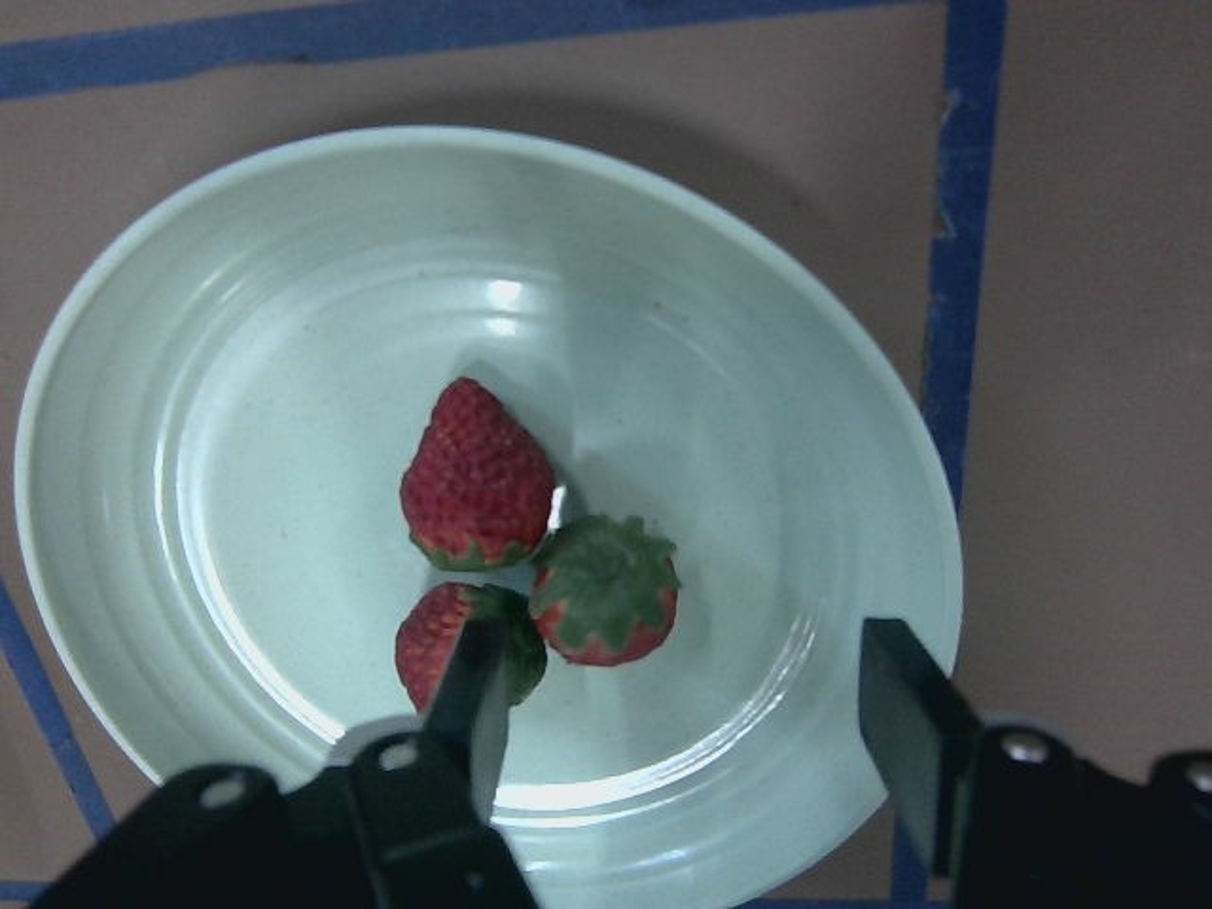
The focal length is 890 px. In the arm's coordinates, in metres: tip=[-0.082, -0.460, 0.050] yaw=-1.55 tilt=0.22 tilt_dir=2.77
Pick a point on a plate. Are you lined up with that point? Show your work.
Plate: at (247, 364)
Spot straight below the gripper: (692, 548)
Error right in the image ≈ -0.094 m
Error up in the image ≈ 0.044 m
Image right, in the arm's axes = (cos(yaw), sin(yaw)) = (cos(-1.55), sin(-1.55)) = (0.021, -1.000)
Image up, in the arm's axes = (-sin(yaw), cos(yaw)) = (1.000, 0.021)
Move = error right × image right + error up × image up = -0.094 × (0.021, -1.000) + 0.044 × (1.000, 0.021) = (0.042, 0.095) m
Goal = tip + move = (-0.082, -0.460) + (0.042, 0.095) = (-0.040, -0.365) m
Length of the move = √(0.042² + 0.095²) = 0.104 m
Lined up (within 0.02 m)? 0.104 ≥ 0.02, so no
